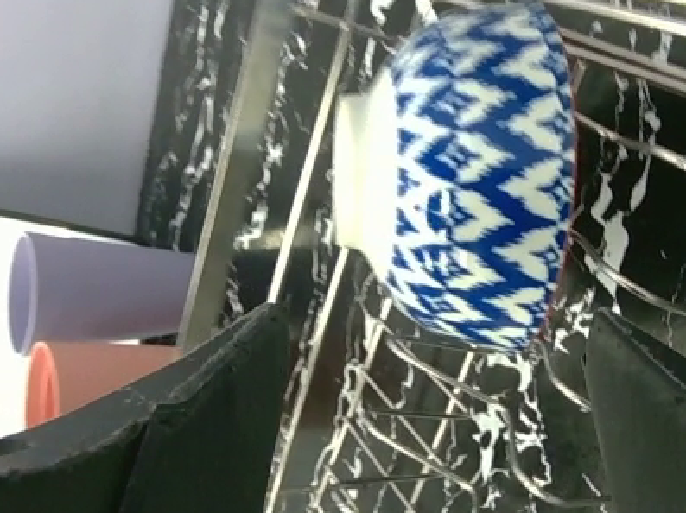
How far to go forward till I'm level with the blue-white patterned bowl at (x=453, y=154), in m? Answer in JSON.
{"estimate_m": 0.047}

